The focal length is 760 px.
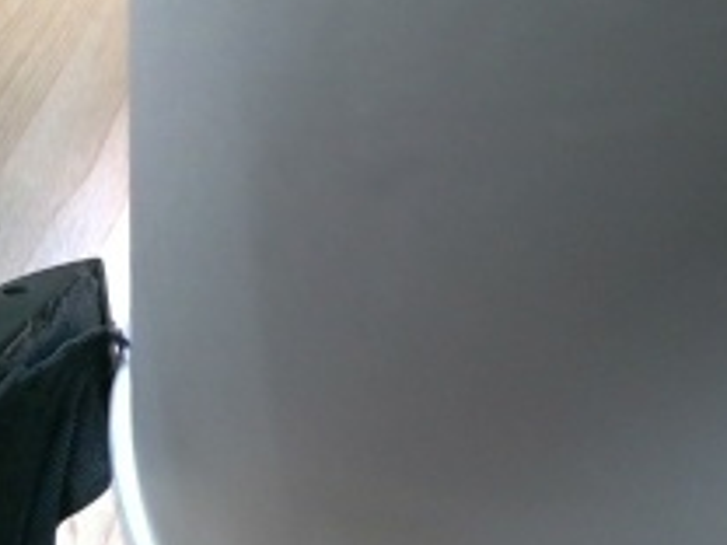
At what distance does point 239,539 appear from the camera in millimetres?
85

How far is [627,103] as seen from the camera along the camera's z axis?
0.044 metres

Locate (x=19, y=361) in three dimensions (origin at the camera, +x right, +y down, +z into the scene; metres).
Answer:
(-0.035, 0.009, 0.079)

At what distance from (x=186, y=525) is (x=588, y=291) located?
61 millimetres

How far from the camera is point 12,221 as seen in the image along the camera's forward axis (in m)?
0.183

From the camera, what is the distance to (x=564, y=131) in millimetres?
46

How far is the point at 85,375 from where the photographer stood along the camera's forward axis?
9.0cm

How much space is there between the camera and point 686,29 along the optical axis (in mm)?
41

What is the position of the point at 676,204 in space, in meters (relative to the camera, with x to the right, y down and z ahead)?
(0.019, -0.004, 0.046)

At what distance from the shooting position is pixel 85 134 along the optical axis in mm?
200

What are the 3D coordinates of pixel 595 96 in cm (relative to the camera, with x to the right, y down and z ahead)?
(1.4, -1.0, 4.4)

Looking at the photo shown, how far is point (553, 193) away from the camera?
48mm

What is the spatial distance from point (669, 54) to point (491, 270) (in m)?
0.018

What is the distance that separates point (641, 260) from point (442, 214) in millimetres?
13

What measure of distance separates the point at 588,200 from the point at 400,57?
0.015m

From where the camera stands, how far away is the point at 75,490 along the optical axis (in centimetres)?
9.0

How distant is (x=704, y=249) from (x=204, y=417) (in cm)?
5.0
